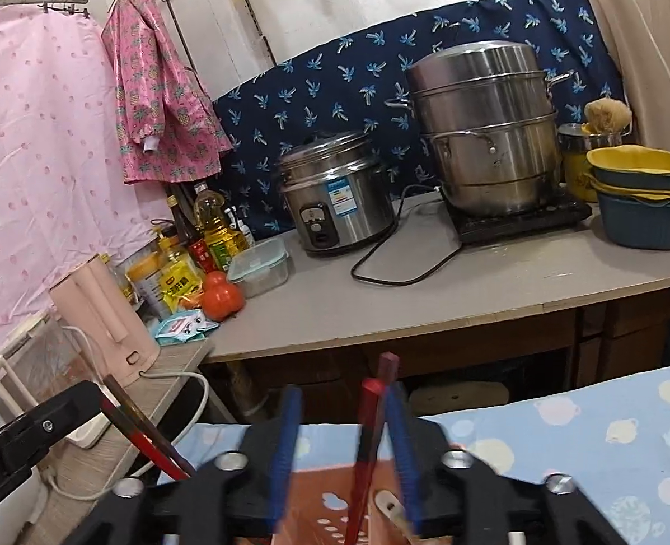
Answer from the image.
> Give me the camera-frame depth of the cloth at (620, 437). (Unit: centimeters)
In camera coordinates, the cloth at (620, 437) has a depth of 22.1 cm.
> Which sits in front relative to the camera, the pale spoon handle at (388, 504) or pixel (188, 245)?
Checking the pale spoon handle at (388, 504) against pixel (188, 245), the one with less depth is the pale spoon handle at (388, 504).
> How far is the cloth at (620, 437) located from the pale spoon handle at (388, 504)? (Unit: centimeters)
Measured in 3D, the distance from the cloth at (620, 437) to the pale spoon handle at (388, 504) is 24.8 cm.
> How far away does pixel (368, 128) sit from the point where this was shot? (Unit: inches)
Looking through the camera, pixel (368, 128) is about 36.5 in away.
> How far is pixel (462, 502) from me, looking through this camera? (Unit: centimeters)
Pixel (462, 502) has a depth from the camera of 5.9 cm.
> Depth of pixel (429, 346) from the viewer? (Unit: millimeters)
In camera coordinates, pixel (429, 346) has a depth of 607 mm.
